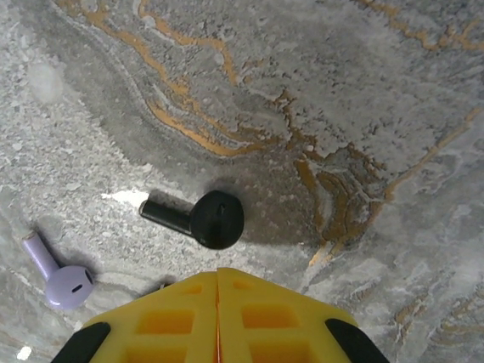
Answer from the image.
From the fingertips, the nearer of the black earbud at x=205, y=218 and the lavender earbud at x=64, y=282 is the black earbud.
